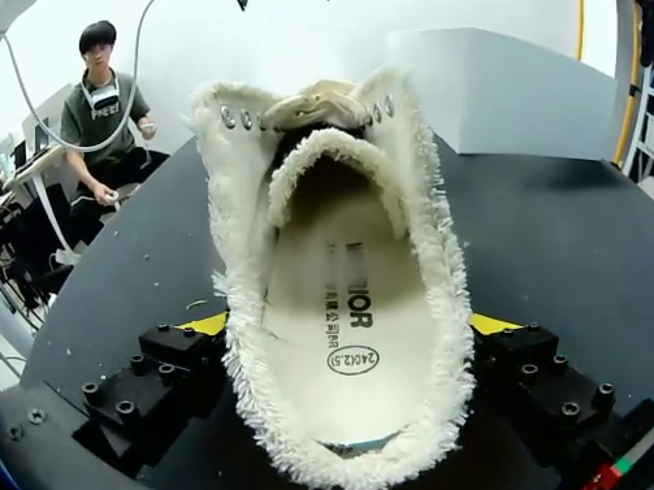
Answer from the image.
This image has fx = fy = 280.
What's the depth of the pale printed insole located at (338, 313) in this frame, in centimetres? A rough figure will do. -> 10 cm
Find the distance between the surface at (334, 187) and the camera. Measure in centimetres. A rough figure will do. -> 14 cm
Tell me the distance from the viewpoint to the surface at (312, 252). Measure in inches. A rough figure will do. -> 5 in
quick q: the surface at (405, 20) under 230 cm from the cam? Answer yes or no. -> yes
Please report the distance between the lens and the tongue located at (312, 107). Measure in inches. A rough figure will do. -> 6 in
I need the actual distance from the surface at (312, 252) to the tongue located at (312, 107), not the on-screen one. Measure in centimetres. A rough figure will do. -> 9 cm
